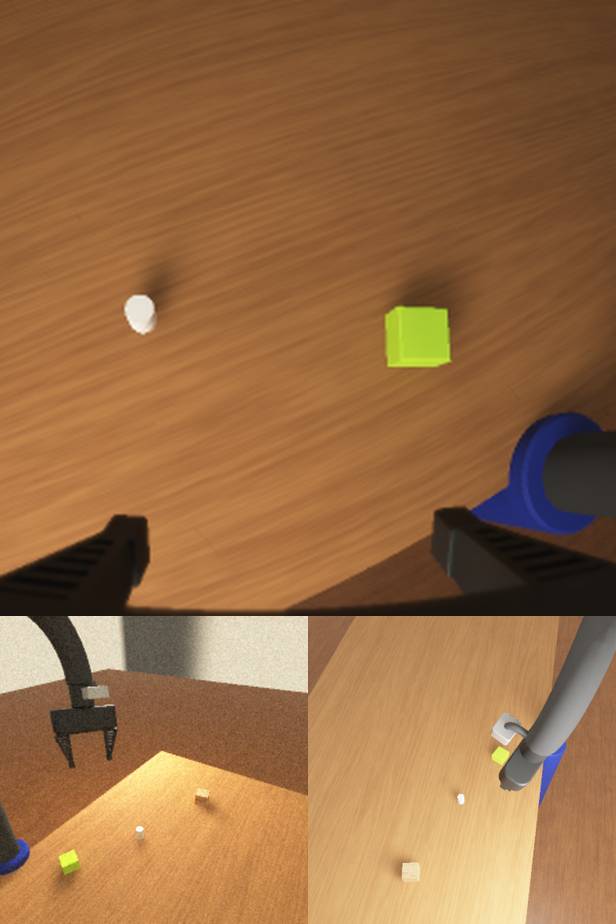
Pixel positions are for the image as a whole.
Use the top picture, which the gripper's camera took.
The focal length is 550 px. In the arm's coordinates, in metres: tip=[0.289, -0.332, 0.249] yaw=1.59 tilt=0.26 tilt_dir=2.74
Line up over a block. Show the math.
Block: pixel (418, 338)
Where the gripper would land: (239, 490)
Error right in the image ≈ 0.113 m
Error up in the image ≈ 0.093 m
Image right, in the arm's axes = (cos(yaw), sin(yaw)) = (cos(1.59), sin(1.59)) = (-0.019, 1.000)
Image up, in the arm's axes = (-sin(yaw), cos(yaw)) = (-1.000, -0.019)
Move = error right · image right + error up · image up = 0.113 · (-0.019, 1.000) + 0.093 · (-1.000, -0.019) = (-0.095, 0.111) m
New position = tip + move = (0.289, -0.332) + (-0.095, 0.111) = (0.194, -0.221) m
Length of the move = √((-0.095)² + 0.111²) = 0.146 m
Lined up to begin with (within 0.02 m)? 0.146 ≥ 0.02, so no
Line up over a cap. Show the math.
Cap: pixel (142, 312)
Where the gripper would land: (239, 490)
Error right in the image ≈ -0.061 m
Error up in the image ≈ 0.107 m
Image right, in the arm's axes = (cos(yaw), sin(yaw)) = (cos(1.59), sin(1.59)) = (-0.019, 1.000)
Image up, in the arm's axes = (-sin(yaw), cos(yaw)) = (-1.000, -0.019)
Move = error right · image right + error up · image up = -0.061 · (-0.019, 1.000) + 0.107 · (-1.000, -0.019) = (-0.106, -0.063) m
New position = tip + move = (0.289, -0.332) + (-0.106, -0.063) = (0.183, -0.395) m
Length of the move = √((-0.106)² + (-0.063)²) = 0.123 m
Lined up to begin with (within 0.02 m)? 0.123 ≥ 0.02, so no
